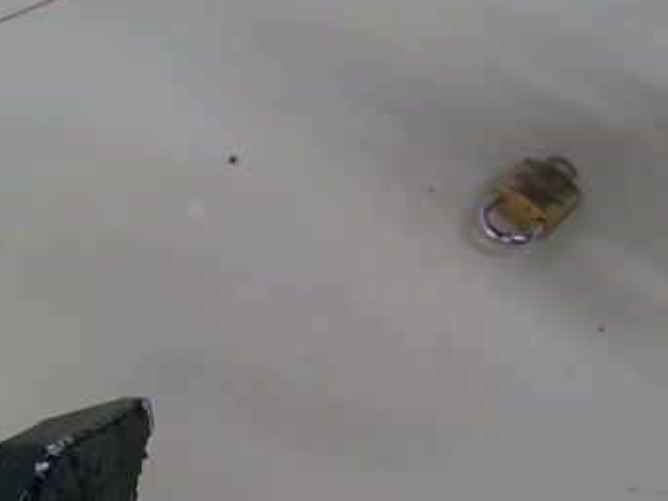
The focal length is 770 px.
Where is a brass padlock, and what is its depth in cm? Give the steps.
Location: (534, 197)
Edge pixels: (506, 177), (555, 226)
Apparent span = sqrt((555 - 506)^2 + (226 - 177)^2) = 69 px
Actual span ≈ 2.3 cm
Distance from the camera = focal length * actual span / apparent span = 770 * 2.3 / 69 = 25.7 cm
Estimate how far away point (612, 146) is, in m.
0.28
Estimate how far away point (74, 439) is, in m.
0.08
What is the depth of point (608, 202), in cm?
25.6
